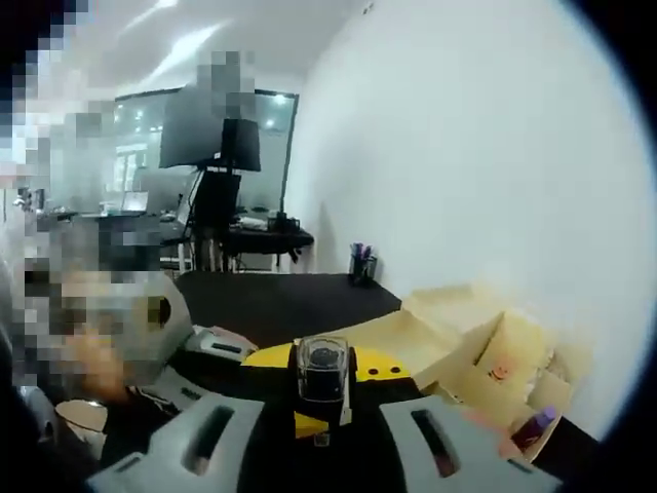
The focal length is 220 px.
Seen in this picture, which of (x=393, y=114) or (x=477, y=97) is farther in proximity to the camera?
(x=393, y=114)

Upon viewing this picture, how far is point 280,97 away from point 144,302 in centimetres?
292.9

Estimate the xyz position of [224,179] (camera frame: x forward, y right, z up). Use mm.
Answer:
(1063, -560, 367)

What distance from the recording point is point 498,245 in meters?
0.36

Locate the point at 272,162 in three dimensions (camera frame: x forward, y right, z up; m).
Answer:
(2.482, -0.659, 1.022)

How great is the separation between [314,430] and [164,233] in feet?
2.66

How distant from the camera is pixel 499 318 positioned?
0.871ft

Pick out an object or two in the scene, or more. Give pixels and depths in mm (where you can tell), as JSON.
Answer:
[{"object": "monitor", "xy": [221, 139], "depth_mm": 501}, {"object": "pen holder", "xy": [361, 267], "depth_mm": 751}, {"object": "purple-capped bottle", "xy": [539, 421]}, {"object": "black table", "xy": [277, 303], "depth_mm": 549}]

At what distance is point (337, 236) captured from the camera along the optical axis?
3.780 ft

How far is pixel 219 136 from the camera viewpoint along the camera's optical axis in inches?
19.81

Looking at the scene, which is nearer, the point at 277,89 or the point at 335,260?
the point at 335,260

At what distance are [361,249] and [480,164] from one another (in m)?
0.48

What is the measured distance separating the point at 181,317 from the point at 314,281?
595 millimetres

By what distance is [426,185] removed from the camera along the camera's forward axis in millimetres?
571

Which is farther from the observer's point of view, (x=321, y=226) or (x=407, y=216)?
(x=321, y=226)

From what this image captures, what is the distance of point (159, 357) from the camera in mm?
105

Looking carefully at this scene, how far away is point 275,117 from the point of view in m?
2.33

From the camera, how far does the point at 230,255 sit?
1.26 meters
